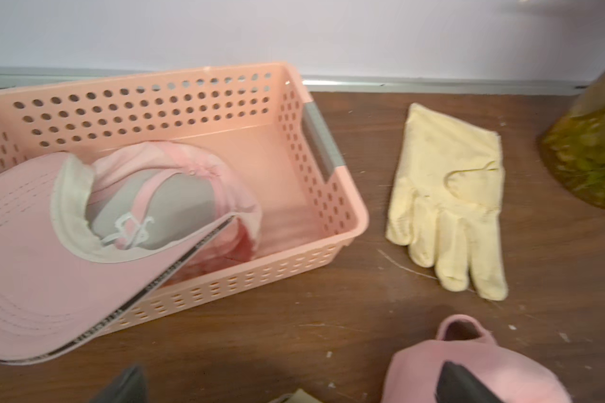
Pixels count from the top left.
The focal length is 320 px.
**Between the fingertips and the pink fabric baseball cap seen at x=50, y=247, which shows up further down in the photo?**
the fingertips

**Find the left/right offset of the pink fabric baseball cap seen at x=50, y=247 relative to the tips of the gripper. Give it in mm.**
168 mm to the left

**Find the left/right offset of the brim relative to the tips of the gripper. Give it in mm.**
167 mm to the left

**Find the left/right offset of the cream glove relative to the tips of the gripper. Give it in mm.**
189 mm to the right

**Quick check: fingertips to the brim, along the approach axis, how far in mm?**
87 mm

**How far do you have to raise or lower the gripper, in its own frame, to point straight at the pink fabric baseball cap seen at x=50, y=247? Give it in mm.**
49 mm down

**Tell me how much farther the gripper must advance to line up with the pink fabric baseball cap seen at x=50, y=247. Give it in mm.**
124 mm

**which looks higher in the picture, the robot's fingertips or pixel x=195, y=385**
the robot's fingertips

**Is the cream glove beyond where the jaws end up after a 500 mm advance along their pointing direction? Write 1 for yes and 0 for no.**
0

